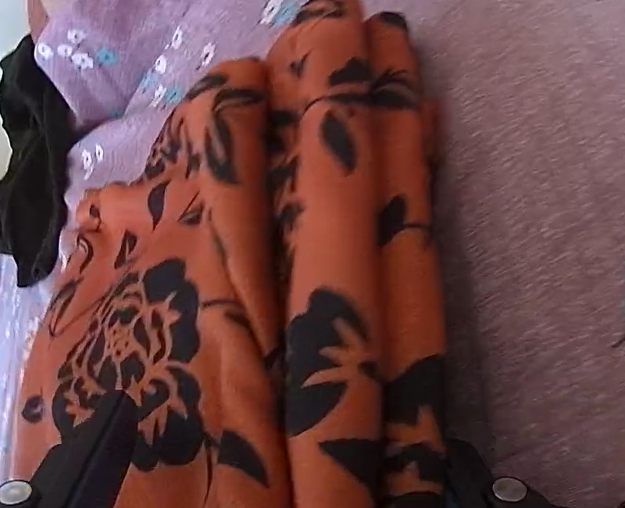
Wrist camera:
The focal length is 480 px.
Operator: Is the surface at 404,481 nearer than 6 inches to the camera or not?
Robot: Yes
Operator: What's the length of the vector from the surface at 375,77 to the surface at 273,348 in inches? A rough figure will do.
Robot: 3 inches
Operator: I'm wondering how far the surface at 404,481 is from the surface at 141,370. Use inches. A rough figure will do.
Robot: 3 inches
